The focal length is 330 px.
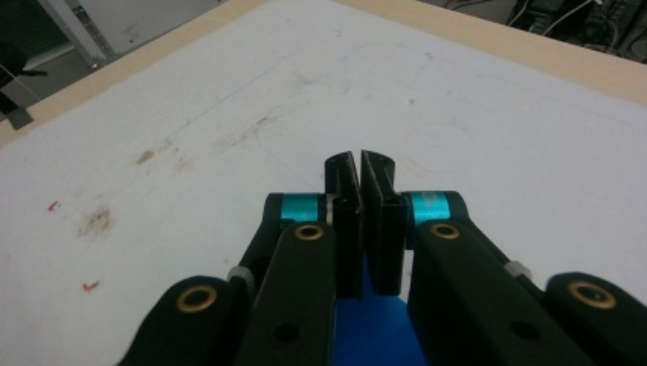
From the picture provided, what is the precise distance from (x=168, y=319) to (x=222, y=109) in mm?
284

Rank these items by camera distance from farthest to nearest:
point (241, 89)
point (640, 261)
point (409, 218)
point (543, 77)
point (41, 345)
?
point (241, 89)
point (543, 77)
point (41, 345)
point (640, 261)
point (409, 218)

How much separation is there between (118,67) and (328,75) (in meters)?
0.27

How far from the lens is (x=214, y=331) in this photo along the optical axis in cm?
5.0

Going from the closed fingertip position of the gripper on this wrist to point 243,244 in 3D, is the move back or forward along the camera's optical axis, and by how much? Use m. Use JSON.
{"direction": "forward", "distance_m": 0.107}

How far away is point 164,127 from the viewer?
1.017 ft

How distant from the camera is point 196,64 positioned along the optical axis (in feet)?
1.21

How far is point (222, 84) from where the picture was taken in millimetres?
337

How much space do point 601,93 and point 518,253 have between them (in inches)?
6.29

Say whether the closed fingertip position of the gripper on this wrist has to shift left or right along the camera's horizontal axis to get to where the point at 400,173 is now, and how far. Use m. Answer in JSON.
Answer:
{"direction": "right", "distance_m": 0.046}

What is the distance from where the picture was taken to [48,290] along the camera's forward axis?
0.732 ft

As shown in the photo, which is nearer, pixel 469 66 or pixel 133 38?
pixel 469 66

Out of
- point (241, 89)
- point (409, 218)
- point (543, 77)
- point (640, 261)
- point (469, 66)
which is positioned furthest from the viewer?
point (241, 89)

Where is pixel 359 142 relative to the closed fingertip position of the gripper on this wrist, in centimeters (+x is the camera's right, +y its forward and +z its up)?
(1.9, 14.5, 3.7)

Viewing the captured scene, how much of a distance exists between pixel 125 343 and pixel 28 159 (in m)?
0.24

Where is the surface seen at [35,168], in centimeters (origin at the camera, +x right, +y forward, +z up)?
(-26.7, 30.6, 1.3)

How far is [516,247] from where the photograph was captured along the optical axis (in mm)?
188

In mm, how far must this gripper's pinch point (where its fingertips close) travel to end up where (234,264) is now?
127

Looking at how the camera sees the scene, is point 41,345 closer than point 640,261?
No

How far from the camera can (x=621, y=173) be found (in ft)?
0.68

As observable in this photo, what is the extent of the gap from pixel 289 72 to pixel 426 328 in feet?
0.99

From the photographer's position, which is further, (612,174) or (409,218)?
(612,174)

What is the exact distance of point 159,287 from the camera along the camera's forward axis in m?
0.21

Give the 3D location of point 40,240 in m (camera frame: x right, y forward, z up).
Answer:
(-0.216, 0.251, -0.044)

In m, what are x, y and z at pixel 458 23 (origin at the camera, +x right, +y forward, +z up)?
(0.138, 0.336, 0.162)

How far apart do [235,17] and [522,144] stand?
369 mm

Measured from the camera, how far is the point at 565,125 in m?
0.23
